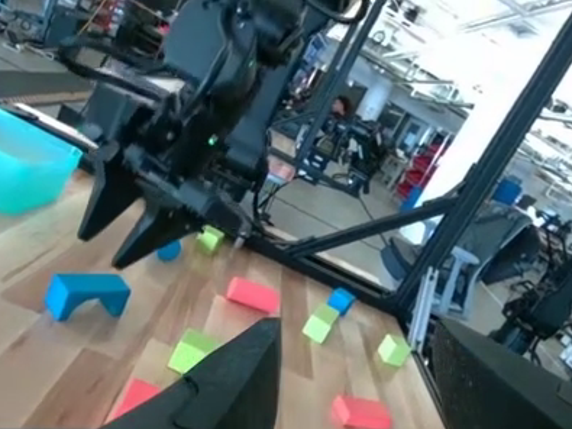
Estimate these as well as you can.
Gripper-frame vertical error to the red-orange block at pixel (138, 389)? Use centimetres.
down by 14.5 cm
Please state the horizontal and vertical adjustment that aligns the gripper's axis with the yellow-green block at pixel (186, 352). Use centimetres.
left by 13.3 cm and down by 16.3 cm
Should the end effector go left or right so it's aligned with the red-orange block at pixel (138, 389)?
left
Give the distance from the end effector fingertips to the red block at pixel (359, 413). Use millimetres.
402 mm
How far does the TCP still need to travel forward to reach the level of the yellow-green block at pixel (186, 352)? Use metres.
0.266 m
